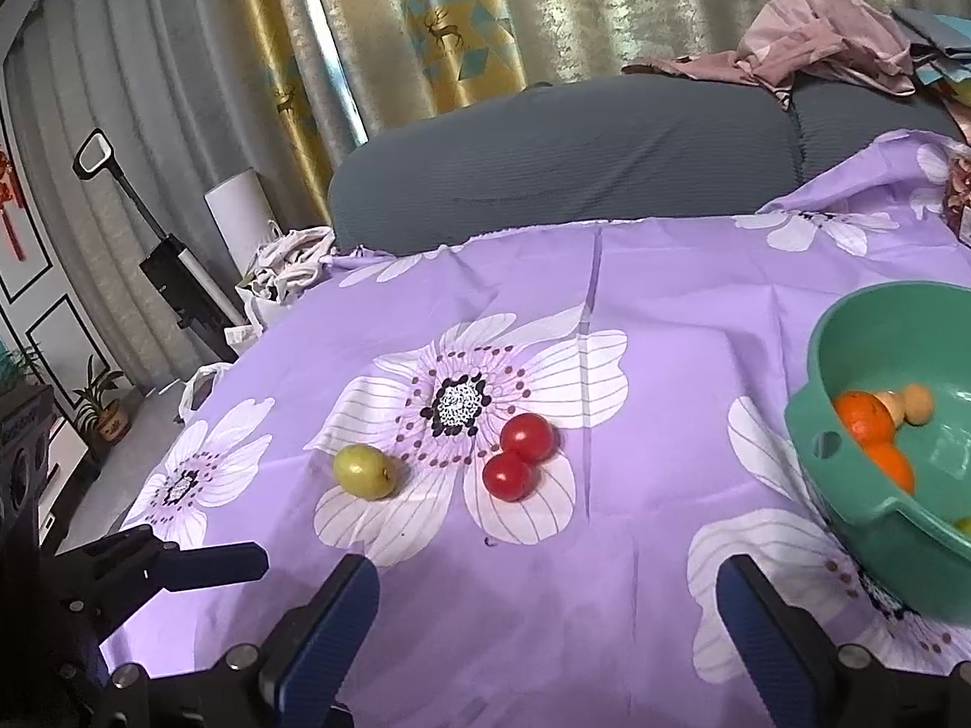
Prompt: Which way, left or right, should the bright red tomato at pixel column 527, row 435 be dragged across the image to reach the green fruit at pixel column 362, row 470?
Response: left

Prompt: Is the width of the bright red tomato at pixel column 527, row 435 too great for fingers that open to 8.3 centimetres? Return a boolean.
Response: false

